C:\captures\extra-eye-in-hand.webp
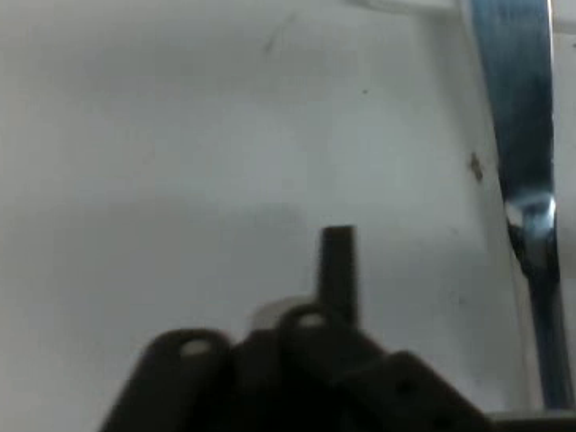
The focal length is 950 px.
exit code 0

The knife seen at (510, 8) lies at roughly 201 millimetres from the camera.
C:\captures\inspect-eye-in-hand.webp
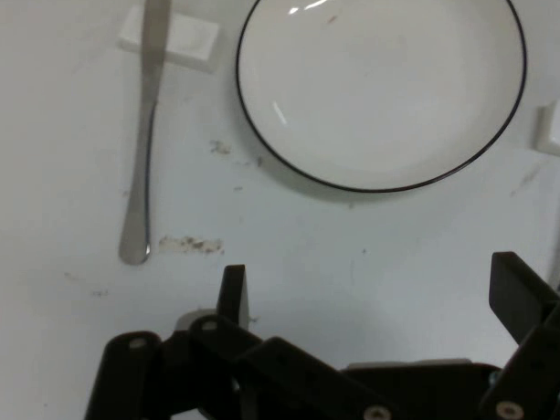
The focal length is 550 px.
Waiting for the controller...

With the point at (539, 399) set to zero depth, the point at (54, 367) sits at 271 millimetres.
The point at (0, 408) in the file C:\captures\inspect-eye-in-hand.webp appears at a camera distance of 364 millimetres.
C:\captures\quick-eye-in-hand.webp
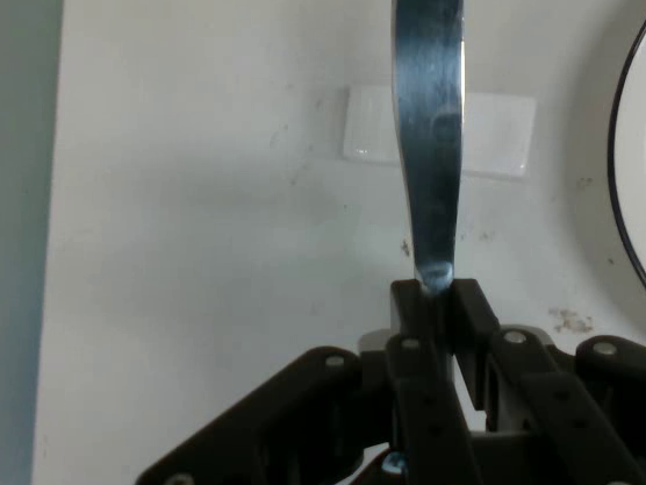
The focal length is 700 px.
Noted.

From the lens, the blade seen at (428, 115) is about 176 millimetres away.
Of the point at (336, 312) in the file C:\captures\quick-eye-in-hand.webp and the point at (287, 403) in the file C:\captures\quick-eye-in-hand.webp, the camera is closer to the point at (287, 403) in the file C:\captures\quick-eye-in-hand.webp.
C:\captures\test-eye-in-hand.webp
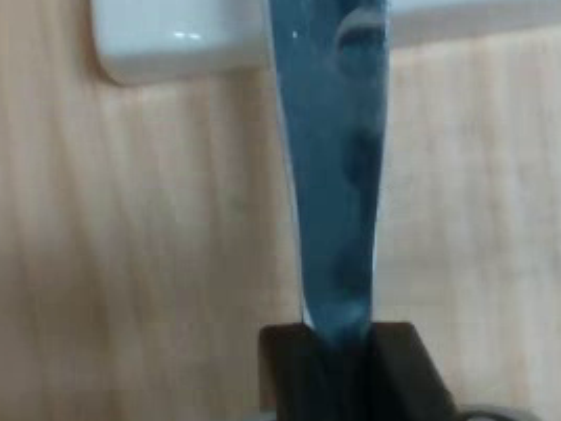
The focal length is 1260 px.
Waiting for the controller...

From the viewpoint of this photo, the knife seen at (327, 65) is 188 millimetres away.
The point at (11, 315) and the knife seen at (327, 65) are 93 millimetres apart.
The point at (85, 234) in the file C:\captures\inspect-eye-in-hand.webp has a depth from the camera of 388 millimetres.
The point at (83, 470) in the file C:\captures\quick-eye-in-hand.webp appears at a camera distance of 339 millimetres.
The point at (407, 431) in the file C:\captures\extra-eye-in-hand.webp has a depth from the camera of 108 millimetres.
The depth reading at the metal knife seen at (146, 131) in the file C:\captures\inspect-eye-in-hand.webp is 401 millimetres.
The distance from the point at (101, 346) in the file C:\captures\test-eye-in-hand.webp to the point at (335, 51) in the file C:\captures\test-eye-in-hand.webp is 86 millimetres.
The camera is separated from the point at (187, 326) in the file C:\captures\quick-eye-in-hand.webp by 323 millimetres.
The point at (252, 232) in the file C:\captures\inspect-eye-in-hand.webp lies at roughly 372 millimetres from the camera.
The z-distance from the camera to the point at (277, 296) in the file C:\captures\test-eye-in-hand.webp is 239 millimetres.
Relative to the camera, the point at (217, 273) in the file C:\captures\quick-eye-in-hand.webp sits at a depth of 319 millimetres.
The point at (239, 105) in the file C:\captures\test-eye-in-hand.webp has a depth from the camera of 243 millimetres.
